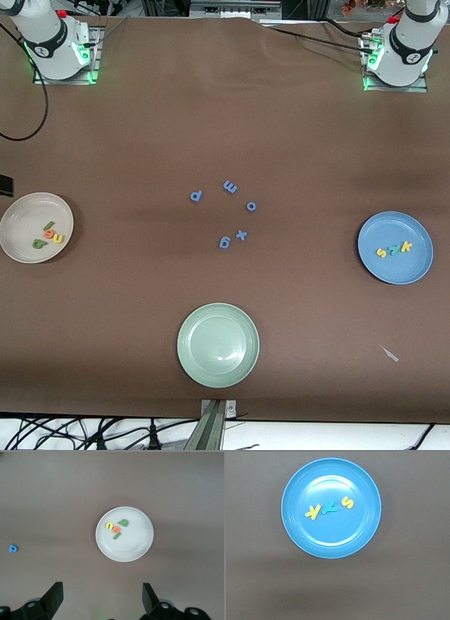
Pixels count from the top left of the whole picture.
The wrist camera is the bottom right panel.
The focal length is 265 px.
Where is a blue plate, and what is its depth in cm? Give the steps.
Location: (307, 536)
Edge pixels: (331, 457), (331, 559)
Apparent size = 559 - 457 = 102 px
Actual size ≈ 19.9 cm
Depth = focal length * actual size / apparent size = 265 * 19.9 / 102 = 51.7 cm
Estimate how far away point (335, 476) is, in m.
0.524
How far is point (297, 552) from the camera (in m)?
0.558
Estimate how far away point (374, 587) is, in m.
0.578
